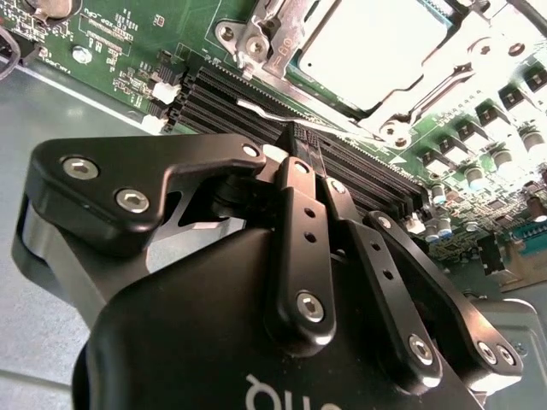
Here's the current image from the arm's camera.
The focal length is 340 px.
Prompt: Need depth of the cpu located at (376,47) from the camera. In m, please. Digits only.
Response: 0.125

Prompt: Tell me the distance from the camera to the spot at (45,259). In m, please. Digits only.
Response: 0.078

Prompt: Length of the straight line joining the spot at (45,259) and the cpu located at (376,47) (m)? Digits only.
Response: 0.125

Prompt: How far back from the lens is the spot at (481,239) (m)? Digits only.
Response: 0.217

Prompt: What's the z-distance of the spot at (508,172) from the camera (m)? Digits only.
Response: 0.172

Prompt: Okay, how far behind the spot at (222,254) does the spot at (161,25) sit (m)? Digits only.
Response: 0.057

